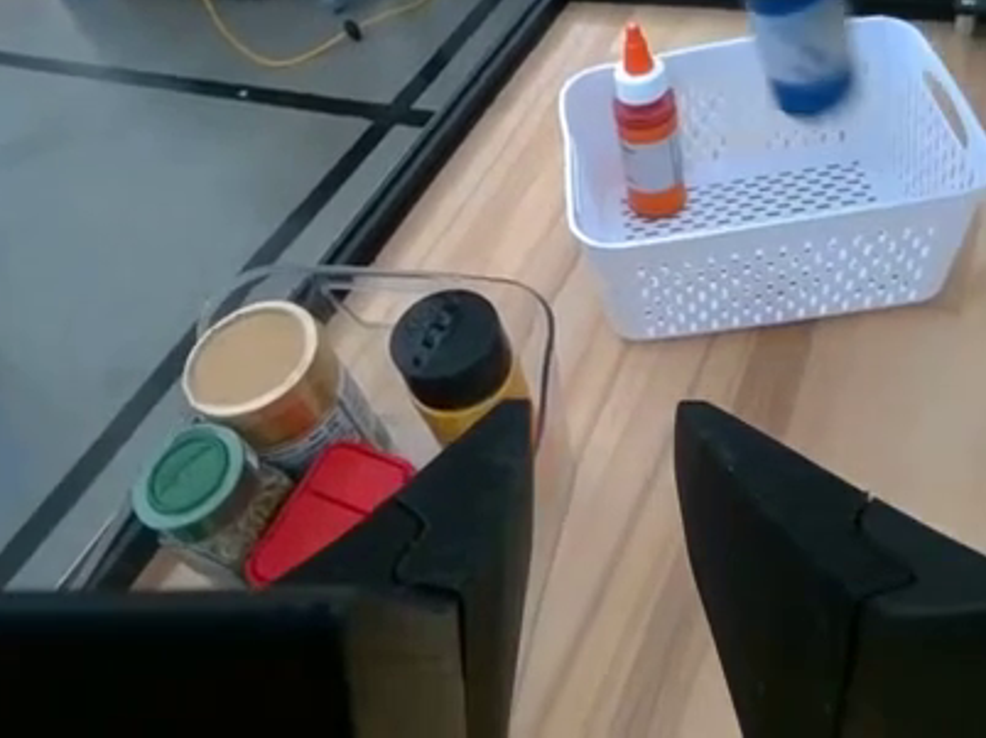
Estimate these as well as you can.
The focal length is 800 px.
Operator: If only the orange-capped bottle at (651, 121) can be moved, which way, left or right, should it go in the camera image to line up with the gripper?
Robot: Left
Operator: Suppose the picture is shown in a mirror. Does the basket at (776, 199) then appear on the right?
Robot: No
